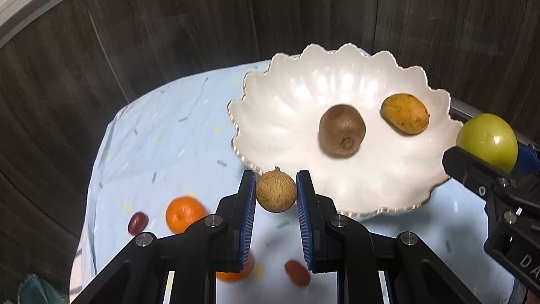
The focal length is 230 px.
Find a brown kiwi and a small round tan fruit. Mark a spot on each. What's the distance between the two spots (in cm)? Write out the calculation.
Brown kiwi: pixel (342, 134), depth ~ 25.0 cm
Small round tan fruit: pixel (276, 191), depth ~ 10.9 cm
Difference across the image ~ 7.5 cm
Depth difference = 25.0 - 10.9 = 14.1 cm
Total distance = sqrt(difference across the image**2 + depth difference**2) = sqrt(7.5**2 + 14.1**2) = 16.0 cm
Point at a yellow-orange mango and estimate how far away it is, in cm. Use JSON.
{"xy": [404, 114], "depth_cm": 27.0}
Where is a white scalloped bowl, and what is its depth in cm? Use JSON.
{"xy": [278, 103], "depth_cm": 33.9}
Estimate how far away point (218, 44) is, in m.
0.627
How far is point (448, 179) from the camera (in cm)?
16.9
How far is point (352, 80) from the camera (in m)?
0.359
